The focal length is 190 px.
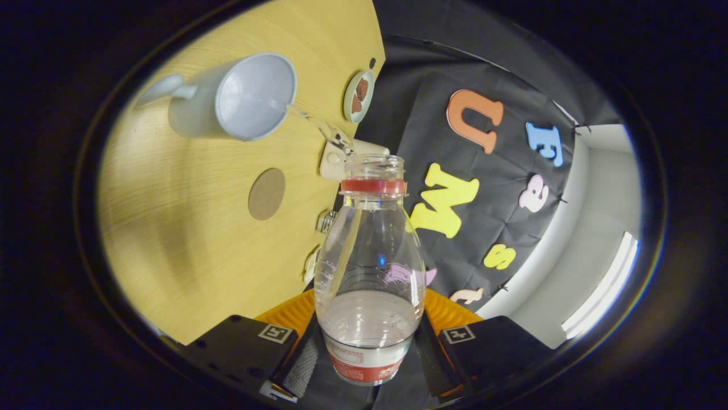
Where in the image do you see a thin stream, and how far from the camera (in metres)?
(310, 121), 0.327 metres

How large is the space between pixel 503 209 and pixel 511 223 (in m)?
0.136

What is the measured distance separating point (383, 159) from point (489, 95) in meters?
0.964

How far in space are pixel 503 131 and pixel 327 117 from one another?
2.679 ft

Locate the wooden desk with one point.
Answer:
[187,239]

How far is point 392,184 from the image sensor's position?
85 millimetres

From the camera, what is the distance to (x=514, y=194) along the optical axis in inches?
30.61

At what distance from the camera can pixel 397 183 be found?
0.285ft

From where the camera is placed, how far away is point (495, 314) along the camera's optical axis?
126.9 cm

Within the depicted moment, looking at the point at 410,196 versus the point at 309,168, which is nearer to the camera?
the point at 309,168

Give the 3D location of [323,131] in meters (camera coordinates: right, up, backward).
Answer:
(-0.109, 0.223, -0.403)

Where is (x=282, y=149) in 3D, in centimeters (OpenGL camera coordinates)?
(-15.1, 12.5, -28.5)

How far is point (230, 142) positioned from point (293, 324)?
227mm

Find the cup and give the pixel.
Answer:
[256, 95]

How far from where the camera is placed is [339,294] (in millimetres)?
80

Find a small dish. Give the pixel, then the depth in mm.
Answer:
(359, 95), 460 mm

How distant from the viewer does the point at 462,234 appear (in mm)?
890

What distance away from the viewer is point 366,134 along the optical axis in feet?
2.356

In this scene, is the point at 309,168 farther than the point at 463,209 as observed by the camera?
No

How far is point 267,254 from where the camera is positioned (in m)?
0.365

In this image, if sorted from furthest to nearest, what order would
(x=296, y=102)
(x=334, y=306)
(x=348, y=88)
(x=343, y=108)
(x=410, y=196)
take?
(x=410, y=196)
(x=343, y=108)
(x=348, y=88)
(x=296, y=102)
(x=334, y=306)

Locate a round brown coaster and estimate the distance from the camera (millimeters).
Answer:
[267,193], 293 millimeters
